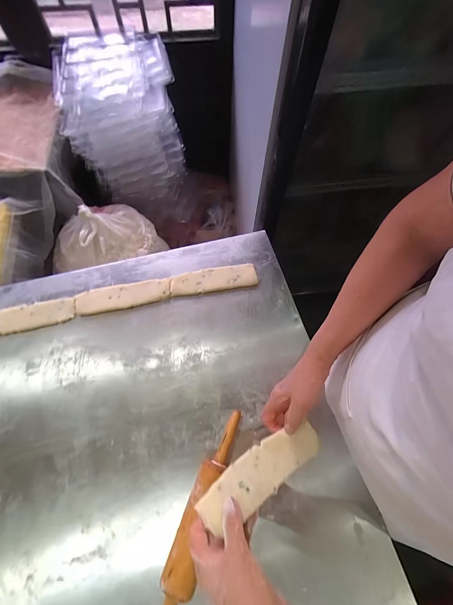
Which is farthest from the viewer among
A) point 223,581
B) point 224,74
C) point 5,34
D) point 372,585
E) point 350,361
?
point 224,74

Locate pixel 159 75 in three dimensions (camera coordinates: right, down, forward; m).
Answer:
(-0.182, -0.613, 0.731)

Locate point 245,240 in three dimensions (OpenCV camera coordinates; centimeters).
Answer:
(4.8, -15.4, 67.4)

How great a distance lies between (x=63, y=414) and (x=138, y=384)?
14.6cm

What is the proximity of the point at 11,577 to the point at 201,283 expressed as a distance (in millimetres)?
574

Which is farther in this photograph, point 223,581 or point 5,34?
point 5,34

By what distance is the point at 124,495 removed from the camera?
0.46 m

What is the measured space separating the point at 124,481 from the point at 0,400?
290 mm

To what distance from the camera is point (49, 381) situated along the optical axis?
534 mm

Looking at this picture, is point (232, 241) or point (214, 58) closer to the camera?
point (232, 241)

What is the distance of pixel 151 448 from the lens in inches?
19.17

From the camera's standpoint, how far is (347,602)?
1.770ft

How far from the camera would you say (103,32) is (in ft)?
2.62

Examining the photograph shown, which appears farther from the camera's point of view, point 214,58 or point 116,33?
point 214,58

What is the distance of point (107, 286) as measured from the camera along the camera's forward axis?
611 mm

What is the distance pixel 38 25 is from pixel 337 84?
87.6 cm

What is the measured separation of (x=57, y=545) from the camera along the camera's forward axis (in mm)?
432

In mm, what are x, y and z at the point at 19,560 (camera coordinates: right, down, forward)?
(-325, 404, 424)

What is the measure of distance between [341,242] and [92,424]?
1075mm

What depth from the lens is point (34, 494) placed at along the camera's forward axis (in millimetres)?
460

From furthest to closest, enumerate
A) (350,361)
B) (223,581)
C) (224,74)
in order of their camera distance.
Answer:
(224,74) > (350,361) > (223,581)

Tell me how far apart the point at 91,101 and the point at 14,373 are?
70.7 cm

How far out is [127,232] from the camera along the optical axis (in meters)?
0.80
